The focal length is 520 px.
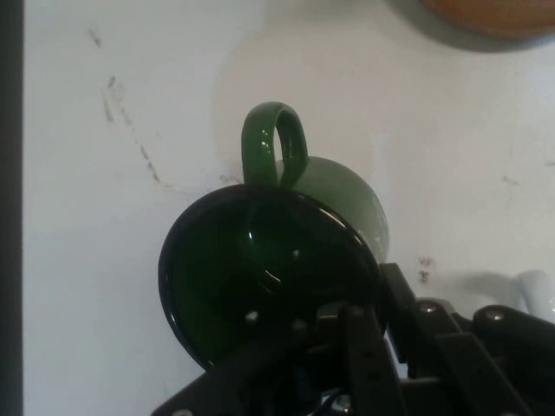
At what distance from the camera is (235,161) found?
318 mm

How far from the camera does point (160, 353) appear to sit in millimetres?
333

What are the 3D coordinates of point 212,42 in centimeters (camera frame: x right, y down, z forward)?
(-4.1, -10.1, 32.3)

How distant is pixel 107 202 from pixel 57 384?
5.02 inches

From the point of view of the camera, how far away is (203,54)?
324mm

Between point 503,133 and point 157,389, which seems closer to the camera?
point 503,133

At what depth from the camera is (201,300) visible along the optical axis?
0.668ft

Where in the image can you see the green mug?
[286,261]

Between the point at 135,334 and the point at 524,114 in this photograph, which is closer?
the point at 524,114

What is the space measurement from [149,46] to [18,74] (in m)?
0.10

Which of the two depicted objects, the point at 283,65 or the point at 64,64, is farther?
the point at 64,64

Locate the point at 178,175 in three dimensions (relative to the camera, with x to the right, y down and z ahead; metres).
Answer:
(-0.063, -0.020, 0.329)

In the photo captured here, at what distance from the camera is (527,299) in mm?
268

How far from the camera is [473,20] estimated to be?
0.27m

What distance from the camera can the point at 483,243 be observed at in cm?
28.0

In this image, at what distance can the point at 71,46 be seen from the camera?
13.72 inches

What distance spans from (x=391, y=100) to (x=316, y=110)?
0.139 ft

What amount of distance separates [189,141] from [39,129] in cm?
11.0
